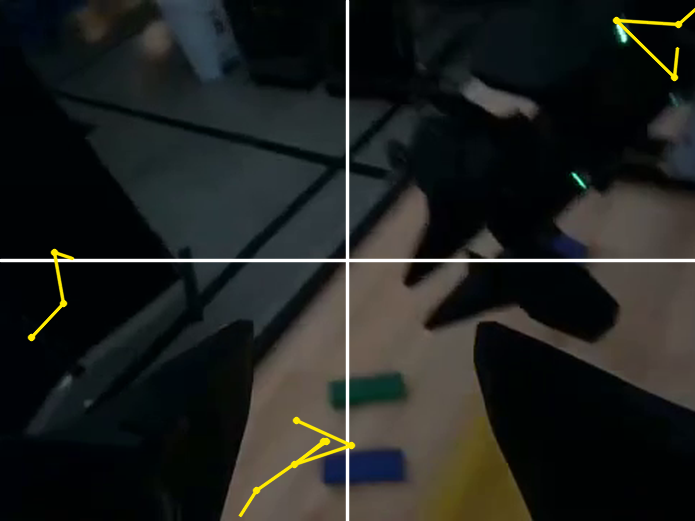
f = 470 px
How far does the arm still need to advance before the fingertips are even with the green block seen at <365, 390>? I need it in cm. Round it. ~30 cm.
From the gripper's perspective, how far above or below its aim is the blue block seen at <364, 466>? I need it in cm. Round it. 26 cm down.
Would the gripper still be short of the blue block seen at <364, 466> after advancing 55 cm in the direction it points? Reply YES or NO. NO.
